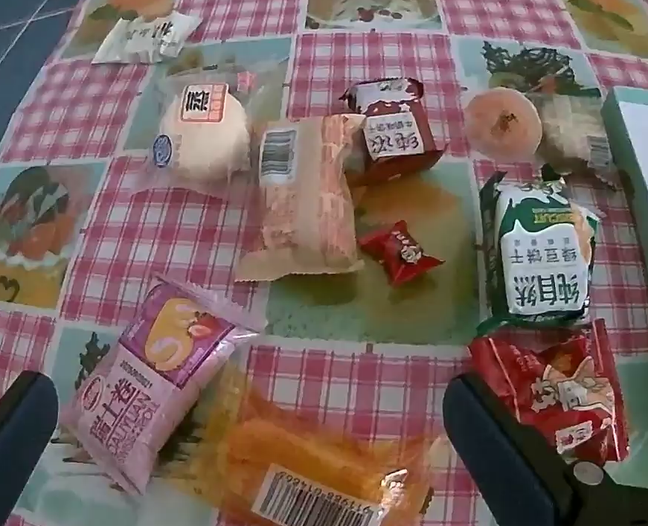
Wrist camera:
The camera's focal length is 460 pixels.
[request] depth check: the spot at (x=355, y=276) vs the spot at (x=53, y=174), which is farther
[reply] spot at (x=53, y=174)
[request] From the camera, how far is the spot at (x=218, y=279), in inches? Digits only.
[reply] 11.6
[request] From the spot at (x=219, y=390), how far is the spot at (x=218, y=279), in inches? Digits only.
[reply] 3.0
[request] depth from camera for the spot at (x=262, y=45)
Report lengths in inches. Digits only.
[reply] 15.1
[request] Give me the range from the camera to the spot at (x=219, y=390). Report lengths in inches. Digits only.
[reply] 9.9
[request] Relative to the camera, is the spot at (x=1, y=235) nearer than the spot at (x=350, y=356)?
[reply] no
[request] dist the spot at (x=355, y=276) to the spot at (x=262, y=45), in inches? Digits only.
[reply] 9.5
